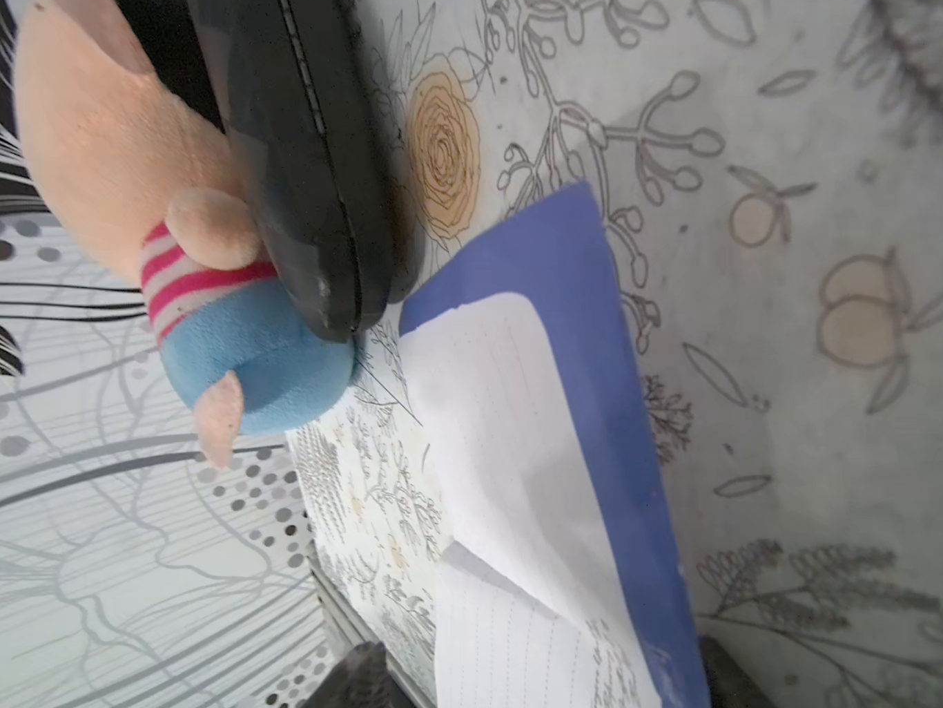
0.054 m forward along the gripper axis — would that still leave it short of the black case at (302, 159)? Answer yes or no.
yes

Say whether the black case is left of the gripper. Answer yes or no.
yes

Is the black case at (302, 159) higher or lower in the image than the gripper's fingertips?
higher

